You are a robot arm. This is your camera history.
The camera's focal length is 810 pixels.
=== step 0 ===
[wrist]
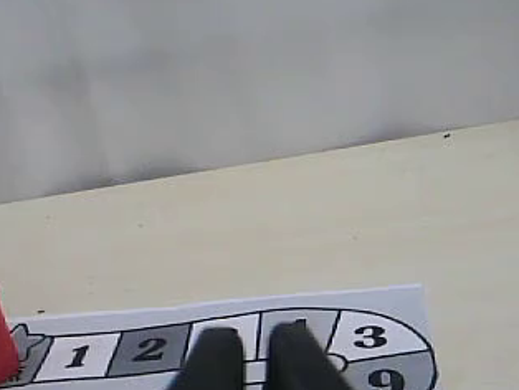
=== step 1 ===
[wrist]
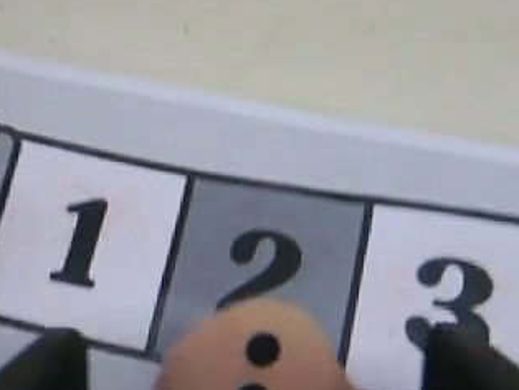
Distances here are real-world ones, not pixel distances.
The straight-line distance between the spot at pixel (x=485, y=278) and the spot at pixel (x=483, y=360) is 9.7 centimetres.
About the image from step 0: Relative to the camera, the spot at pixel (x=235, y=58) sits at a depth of 70.3 centimetres.
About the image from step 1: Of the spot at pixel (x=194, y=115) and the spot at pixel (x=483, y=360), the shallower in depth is the spot at pixel (x=483, y=360).
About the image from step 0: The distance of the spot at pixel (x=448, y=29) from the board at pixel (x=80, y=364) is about 41.5 centimetres.
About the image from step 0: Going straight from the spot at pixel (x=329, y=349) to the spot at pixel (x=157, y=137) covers 32.5 centimetres.
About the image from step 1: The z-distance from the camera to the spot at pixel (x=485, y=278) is 19.8 centimetres.
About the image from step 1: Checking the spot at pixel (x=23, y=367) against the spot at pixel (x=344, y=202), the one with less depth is the spot at pixel (x=23, y=367).
